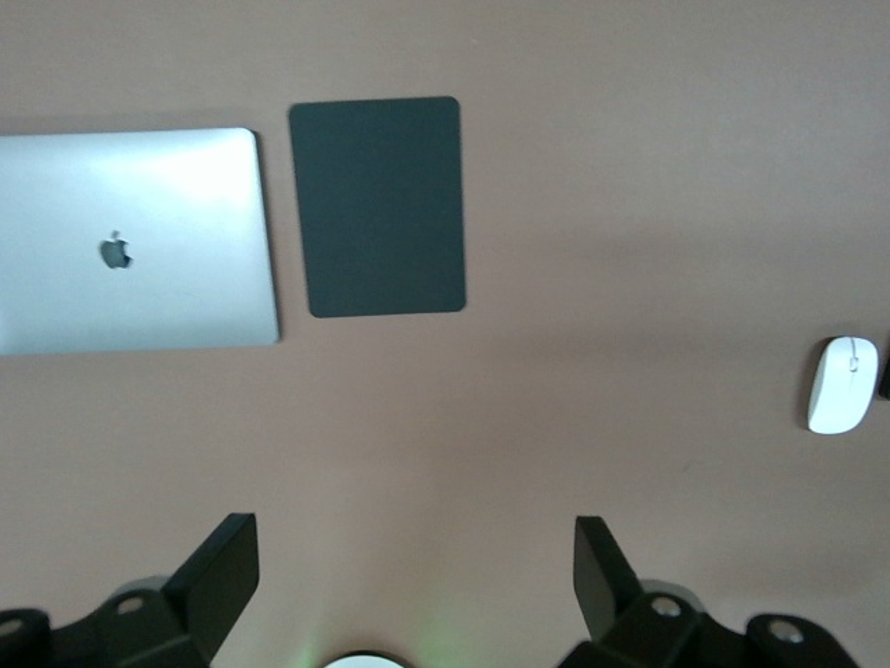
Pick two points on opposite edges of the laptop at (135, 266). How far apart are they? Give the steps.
Actual size ≈ 21.2 cm
Endpoints: (131, 133), (139, 348)
Size in the image = √((139 - 131)² + (348 - 133)²) = 215 px
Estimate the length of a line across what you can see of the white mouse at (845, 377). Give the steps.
Actual size ≈ 10.8 cm
Endpoints: (833, 433), (855, 338)
Size in the image = √((855 - 833)² + (433 - 338)²) = 98 px
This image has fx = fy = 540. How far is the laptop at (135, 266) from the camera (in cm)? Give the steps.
Distance = focal length · actual size / size in the image = 540 · 21.2 / 215 = 53.2 cm
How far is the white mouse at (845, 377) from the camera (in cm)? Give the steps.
Distance = focal length · actual size / size in the image = 540 · 10.8 / 98 = 59.5 cm
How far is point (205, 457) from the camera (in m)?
0.601
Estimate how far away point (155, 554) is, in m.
0.633
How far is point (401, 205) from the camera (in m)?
0.532
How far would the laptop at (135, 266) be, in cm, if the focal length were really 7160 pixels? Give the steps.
Distance = focal length · actual size / size in the image = 7160 · 21.2 / 215 = 706.0 cm
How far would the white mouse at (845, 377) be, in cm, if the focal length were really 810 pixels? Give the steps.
Distance = focal length · actual size / size in the image = 810 · 10.8 / 98 = 89.3 cm
